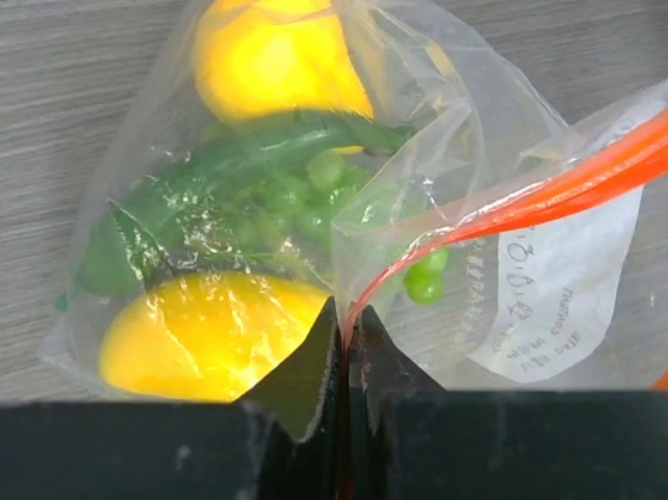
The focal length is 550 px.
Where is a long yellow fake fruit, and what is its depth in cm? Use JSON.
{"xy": [207, 334], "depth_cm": 24.4}
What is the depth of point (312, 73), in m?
0.264
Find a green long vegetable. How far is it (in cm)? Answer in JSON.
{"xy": [151, 224], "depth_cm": 25.3}
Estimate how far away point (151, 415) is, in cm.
3.4
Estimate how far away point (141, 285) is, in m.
0.249
